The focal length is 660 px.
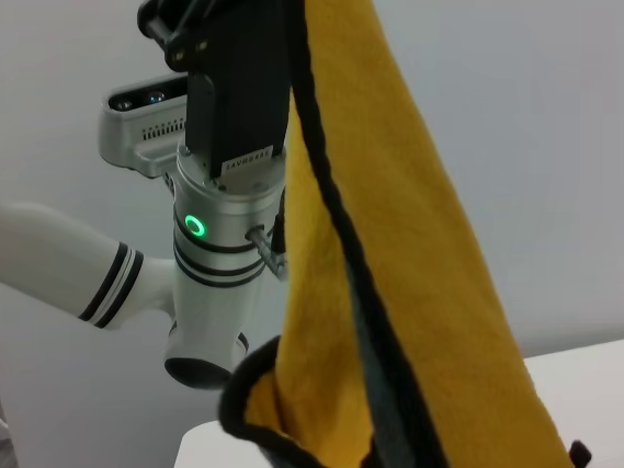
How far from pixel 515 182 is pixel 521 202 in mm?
24

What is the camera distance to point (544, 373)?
714 millimetres

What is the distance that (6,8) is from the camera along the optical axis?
69.2cm

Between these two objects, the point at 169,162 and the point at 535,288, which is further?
the point at 535,288

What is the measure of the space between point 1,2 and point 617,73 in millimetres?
658

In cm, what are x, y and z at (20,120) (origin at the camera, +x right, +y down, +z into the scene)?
(-31.1, -12.1, 71.2)

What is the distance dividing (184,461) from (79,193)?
12.09 inches

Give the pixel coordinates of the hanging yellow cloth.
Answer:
(409,260)

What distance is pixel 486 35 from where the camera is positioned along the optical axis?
28.38 inches

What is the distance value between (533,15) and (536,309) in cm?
32.8

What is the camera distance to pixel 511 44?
0.724 metres

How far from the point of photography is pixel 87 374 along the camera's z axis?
2.478ft

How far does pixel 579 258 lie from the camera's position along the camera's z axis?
772 mm

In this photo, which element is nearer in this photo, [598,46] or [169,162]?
[169,162]

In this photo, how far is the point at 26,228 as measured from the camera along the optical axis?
421mm

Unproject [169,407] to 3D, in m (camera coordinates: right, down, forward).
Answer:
(-0.164, 0.200, 0.766)

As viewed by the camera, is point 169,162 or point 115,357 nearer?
point 169,162

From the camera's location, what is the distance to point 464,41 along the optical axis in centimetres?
72.1
